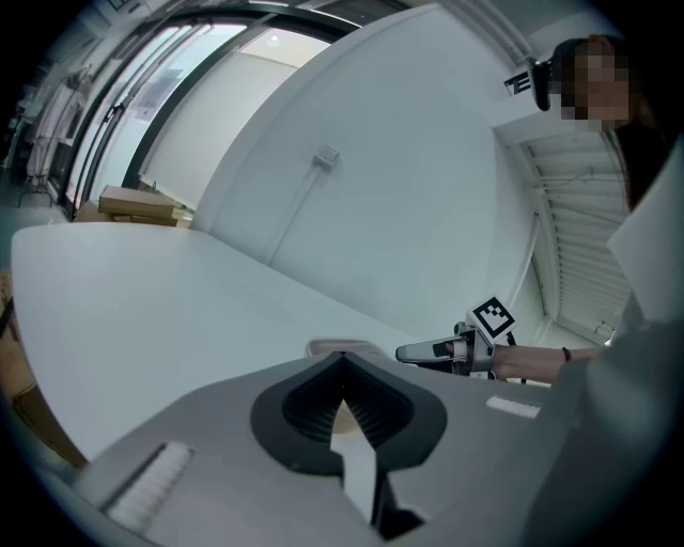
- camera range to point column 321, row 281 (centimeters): 70.9
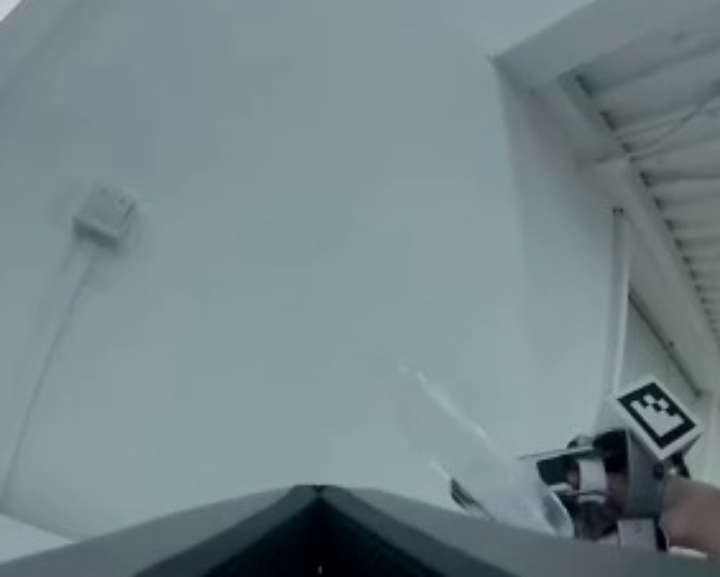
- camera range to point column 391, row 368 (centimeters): 89.2
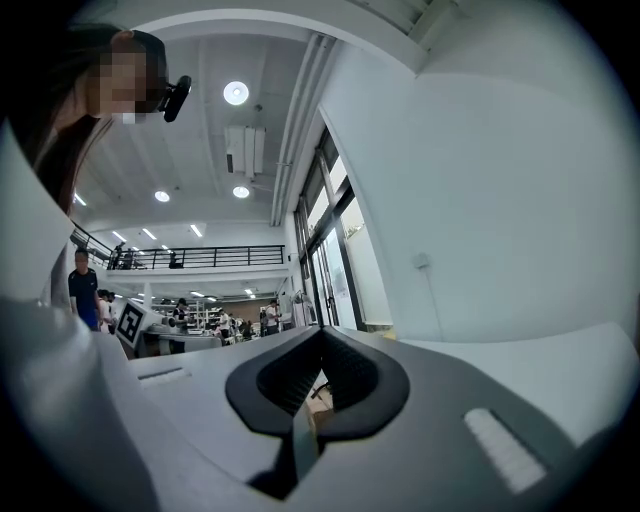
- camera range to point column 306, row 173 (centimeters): 432.1
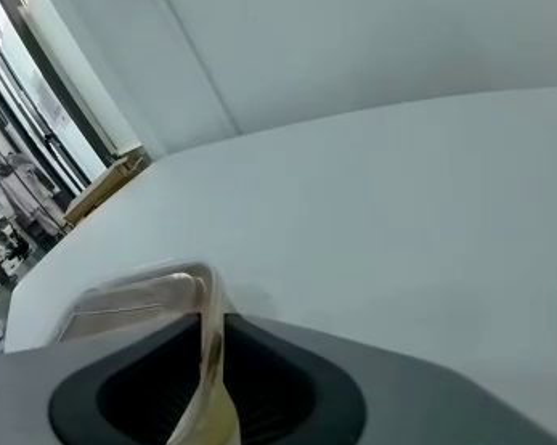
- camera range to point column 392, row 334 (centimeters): 15.4
